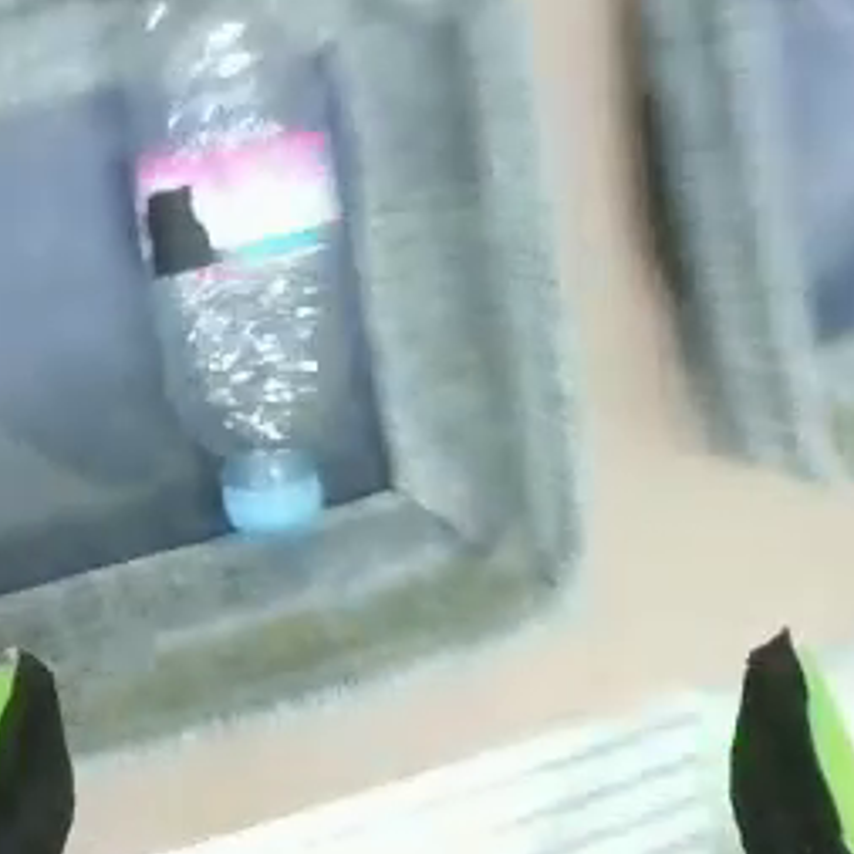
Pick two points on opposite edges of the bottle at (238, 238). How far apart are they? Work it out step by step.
True size ≈ 16.3 cm
Edge pixels: (234, 10), (244, 529)
Size in pixels = √((244 − 234)² + (529 − 10)²) = 519 px
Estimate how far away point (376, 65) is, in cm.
38.8
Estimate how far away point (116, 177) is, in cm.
38.6
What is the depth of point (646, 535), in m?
0.471
